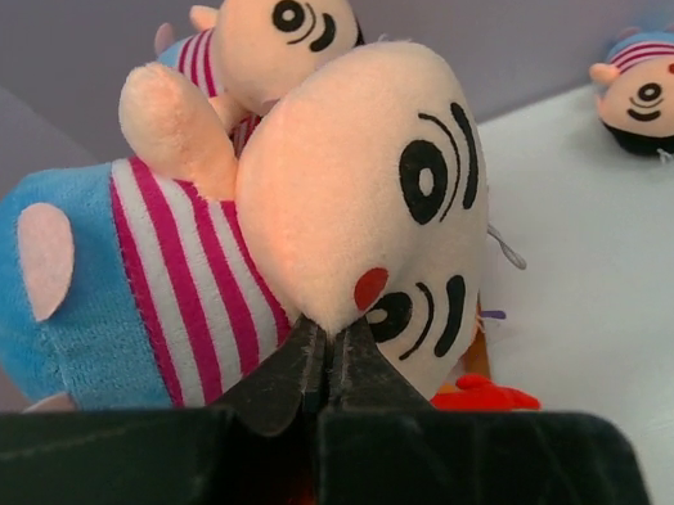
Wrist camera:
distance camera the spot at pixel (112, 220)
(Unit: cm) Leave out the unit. 12.6
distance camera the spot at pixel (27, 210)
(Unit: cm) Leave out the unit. 12.4
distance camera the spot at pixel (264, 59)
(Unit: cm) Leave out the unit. 30.8
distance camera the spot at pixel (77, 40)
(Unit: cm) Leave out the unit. 49.7
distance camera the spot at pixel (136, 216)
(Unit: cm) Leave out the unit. 12.7
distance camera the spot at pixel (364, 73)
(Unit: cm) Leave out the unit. 13.3
